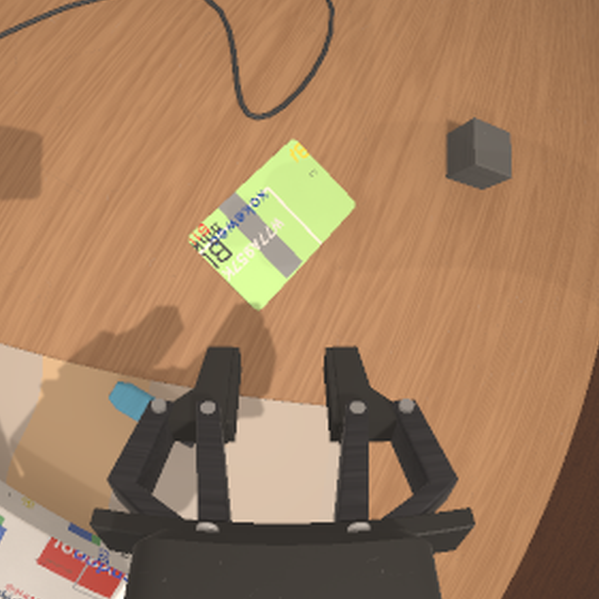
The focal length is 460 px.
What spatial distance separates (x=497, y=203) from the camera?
30.4 cm

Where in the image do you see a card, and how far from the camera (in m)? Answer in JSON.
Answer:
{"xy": [271, 224], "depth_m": 0.246}

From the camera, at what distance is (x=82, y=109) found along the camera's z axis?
21.3 centimetres

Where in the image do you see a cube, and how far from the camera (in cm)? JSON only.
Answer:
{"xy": [478, 154], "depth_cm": 25.9}

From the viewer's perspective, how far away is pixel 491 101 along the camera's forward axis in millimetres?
310

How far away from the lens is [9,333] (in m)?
0.200

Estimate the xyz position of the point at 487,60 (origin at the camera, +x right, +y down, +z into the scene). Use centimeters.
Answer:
(15.4, -18.4, 31.3)

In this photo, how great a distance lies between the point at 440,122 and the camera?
0.291 meters

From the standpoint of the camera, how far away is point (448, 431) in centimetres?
28.1

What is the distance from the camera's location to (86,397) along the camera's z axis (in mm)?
211

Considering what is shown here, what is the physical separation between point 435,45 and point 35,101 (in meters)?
0.278

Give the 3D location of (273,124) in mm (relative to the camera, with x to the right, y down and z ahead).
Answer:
(-14, -100, 250)

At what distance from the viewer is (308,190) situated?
0.254m
